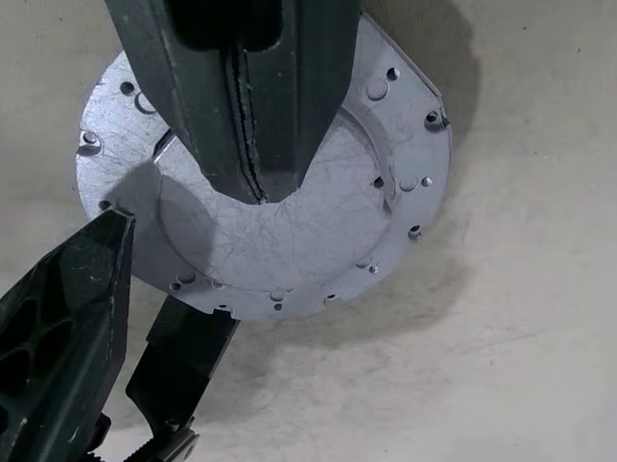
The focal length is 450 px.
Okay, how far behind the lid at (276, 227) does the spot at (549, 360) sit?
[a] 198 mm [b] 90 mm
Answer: b
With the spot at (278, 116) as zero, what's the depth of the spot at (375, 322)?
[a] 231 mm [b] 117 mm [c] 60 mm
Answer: b
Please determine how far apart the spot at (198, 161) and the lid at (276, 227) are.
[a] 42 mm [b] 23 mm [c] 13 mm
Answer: a
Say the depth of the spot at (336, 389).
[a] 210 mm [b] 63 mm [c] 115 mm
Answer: a
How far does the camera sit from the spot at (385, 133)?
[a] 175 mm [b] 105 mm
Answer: b
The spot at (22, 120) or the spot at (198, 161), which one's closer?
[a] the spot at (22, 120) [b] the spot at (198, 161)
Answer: b
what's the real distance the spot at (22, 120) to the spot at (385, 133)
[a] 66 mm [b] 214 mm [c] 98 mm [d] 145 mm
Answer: c
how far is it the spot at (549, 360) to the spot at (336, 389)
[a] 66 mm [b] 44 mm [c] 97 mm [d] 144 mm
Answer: c
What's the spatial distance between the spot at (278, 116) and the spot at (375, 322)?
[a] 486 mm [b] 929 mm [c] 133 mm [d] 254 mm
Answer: c
